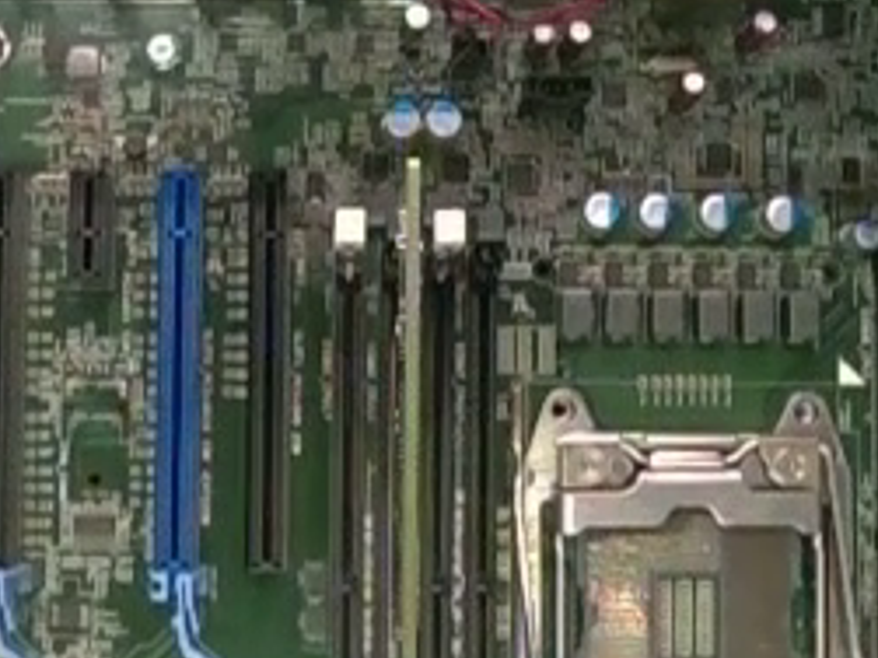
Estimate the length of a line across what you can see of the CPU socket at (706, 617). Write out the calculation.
True span ≈ 7.7 cm
Endpoints: (519, 617), (855, 617)
Span in the image = 855 − 519 = 336 px
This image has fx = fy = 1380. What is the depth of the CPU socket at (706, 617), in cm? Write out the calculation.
Distance = focal length × true span ÷ span in the image = 1380 × 7.7 ÷ 336 = 31.6 cm
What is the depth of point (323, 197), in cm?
32.1
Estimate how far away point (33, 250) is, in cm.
32.0
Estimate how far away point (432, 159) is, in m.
0.32
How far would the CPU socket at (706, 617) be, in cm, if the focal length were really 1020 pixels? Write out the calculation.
Distance = focal length × true span ÷ span in the image = 1020 × 7.7 ÷ 336 = 23.4 cm
